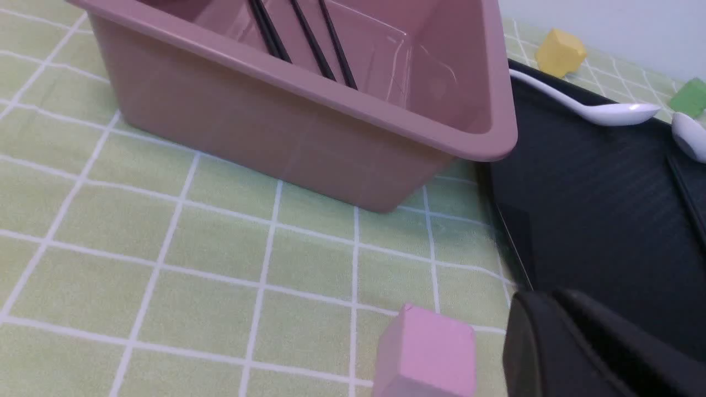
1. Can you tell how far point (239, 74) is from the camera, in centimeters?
22.0 centimeters, roughly.
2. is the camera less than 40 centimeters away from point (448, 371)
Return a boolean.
true
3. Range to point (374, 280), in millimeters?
Depth: 266 millimeters.
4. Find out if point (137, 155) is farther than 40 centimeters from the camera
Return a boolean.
false
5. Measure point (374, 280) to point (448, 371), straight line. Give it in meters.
Looks like 0.072 meters.
